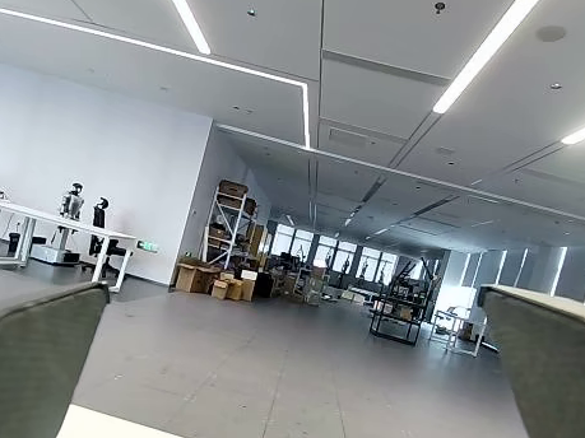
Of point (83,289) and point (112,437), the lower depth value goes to point (83,289).
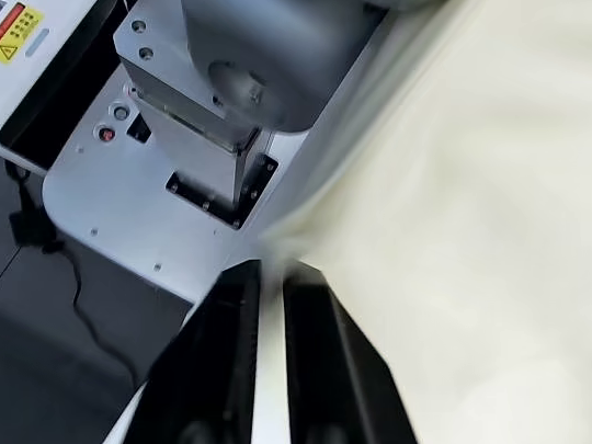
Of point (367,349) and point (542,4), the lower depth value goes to point (367,349).
